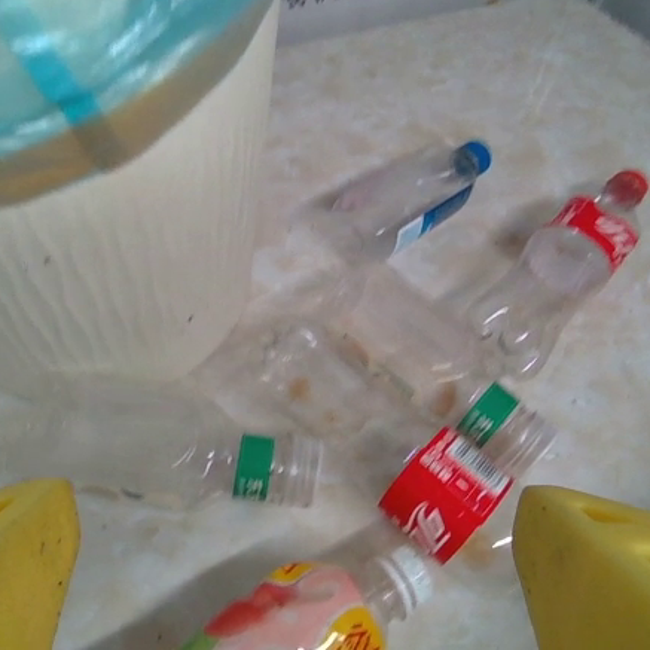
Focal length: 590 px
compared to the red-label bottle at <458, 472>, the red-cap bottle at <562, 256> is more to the right in this shot.
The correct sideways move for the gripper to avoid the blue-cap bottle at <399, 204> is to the left.
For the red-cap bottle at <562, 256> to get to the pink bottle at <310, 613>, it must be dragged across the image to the left.
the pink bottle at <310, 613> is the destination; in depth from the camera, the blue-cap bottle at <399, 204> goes closer
